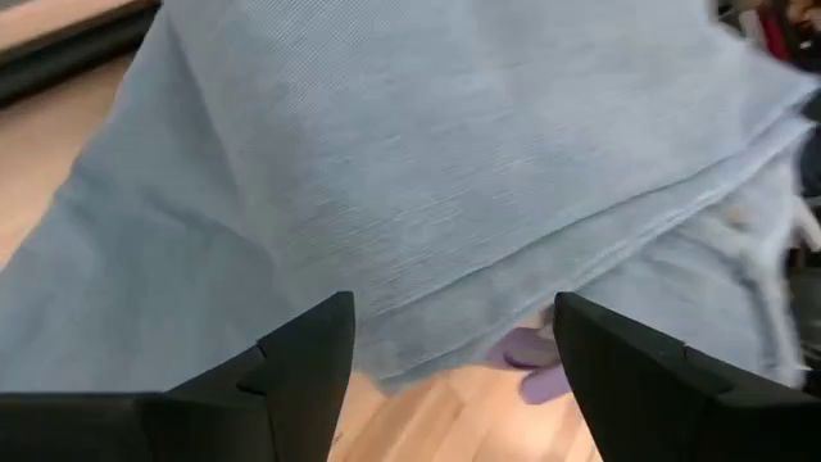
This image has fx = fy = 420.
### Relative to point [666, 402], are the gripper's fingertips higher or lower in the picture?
The gripper's fingertips are higher in the picture.

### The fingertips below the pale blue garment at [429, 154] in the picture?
Yes.

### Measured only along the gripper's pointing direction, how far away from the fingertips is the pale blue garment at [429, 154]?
0.057 m more.

